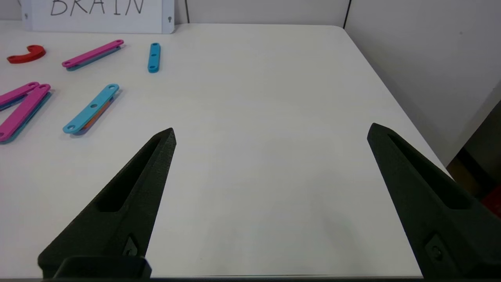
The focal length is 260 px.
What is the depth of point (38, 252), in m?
0.217
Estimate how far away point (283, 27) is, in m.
0.635
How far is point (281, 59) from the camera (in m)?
0.502
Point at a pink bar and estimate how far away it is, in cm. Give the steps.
Location: (105, 48)
Edges: (63, 66), (123, 41)
Size in the image = sqrt((123 - 63)**2 + (66 - 41)**2) = 65 px
Actual size ~ 12.8 cm
Distance = focal length * actual size / size in the image = 260 * 12.8 / 65 = 51.2 cm
